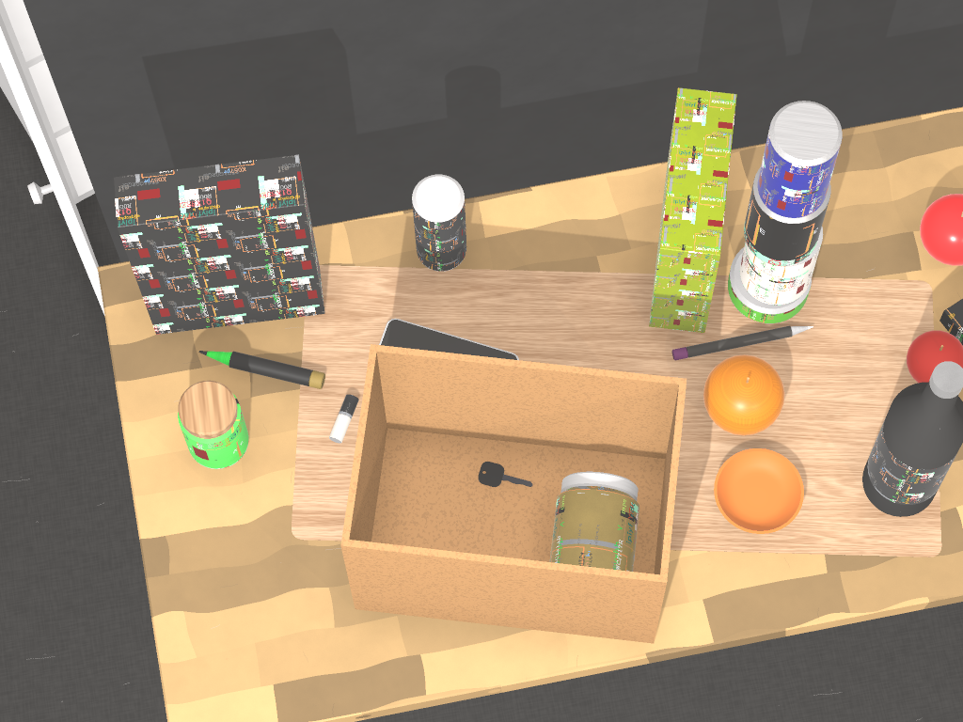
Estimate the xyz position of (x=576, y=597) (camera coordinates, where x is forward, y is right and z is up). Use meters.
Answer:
(2.313, 0.089, -0.223)

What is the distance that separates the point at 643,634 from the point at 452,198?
47.5 centimetres

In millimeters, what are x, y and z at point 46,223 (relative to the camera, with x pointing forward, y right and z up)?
(3558, -632, 200)

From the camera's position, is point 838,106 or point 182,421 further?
point 838,106

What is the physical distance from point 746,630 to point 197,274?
650 mm

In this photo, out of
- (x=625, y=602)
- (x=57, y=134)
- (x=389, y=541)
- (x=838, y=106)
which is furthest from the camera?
(x=57, y=134)

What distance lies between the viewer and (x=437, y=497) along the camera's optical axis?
249.0cm

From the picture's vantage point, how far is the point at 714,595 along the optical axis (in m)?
2.45

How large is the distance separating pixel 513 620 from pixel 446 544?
110 mm

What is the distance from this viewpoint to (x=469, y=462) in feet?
8.21

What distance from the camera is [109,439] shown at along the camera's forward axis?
3437 millimetres

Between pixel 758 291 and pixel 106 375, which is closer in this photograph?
pixel 758 291

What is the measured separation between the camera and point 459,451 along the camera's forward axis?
250.7 cm

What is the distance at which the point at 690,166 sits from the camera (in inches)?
94.43

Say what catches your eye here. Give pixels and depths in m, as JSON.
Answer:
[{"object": "can", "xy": [439, 222], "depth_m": 2.461}]

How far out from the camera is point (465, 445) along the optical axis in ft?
8.23

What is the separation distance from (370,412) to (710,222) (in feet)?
1.24

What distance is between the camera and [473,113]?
2.86 meters
